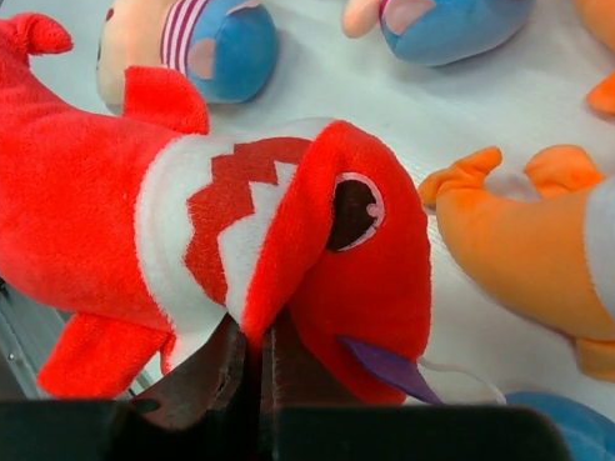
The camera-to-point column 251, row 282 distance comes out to 118 mm.
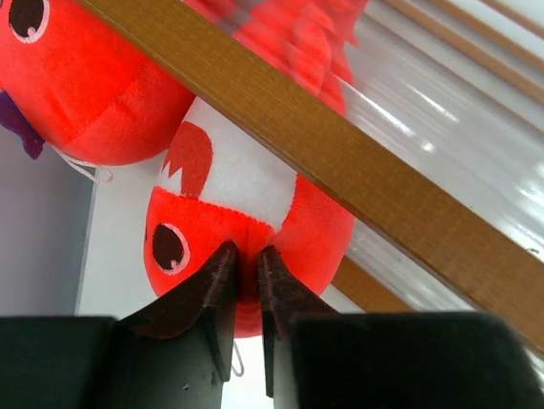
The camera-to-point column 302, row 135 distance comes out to 109 mm.
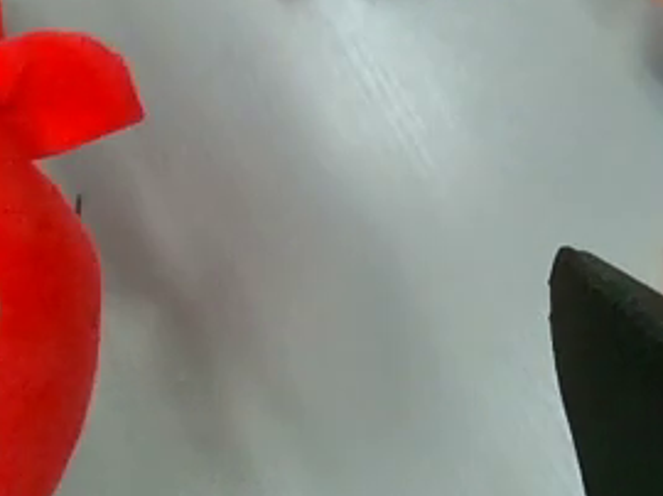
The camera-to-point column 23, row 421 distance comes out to 218 mm.
